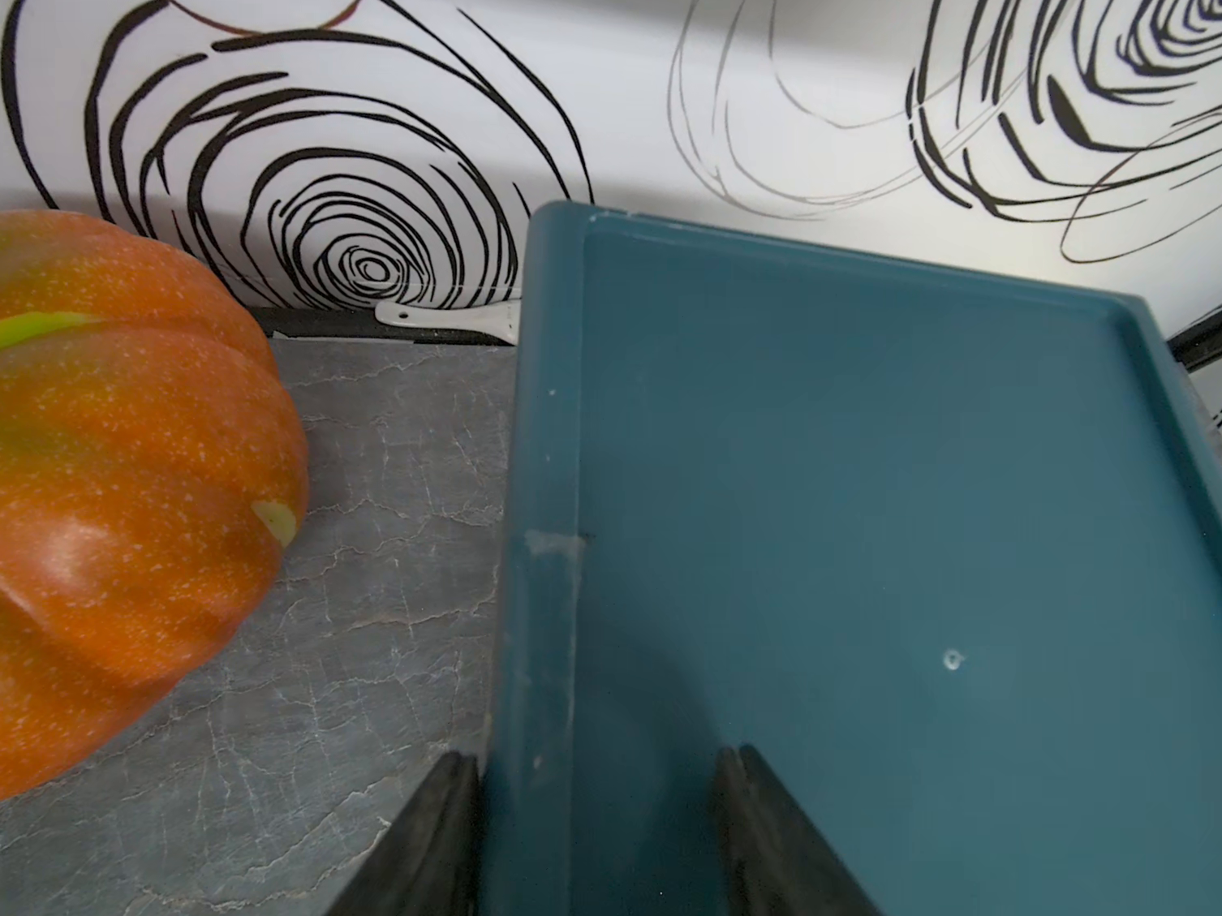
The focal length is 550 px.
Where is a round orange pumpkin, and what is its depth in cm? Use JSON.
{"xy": [51, 547], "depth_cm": 17.2}
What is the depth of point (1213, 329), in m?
0.520
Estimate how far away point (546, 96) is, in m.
0.289
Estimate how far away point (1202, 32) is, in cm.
29.5
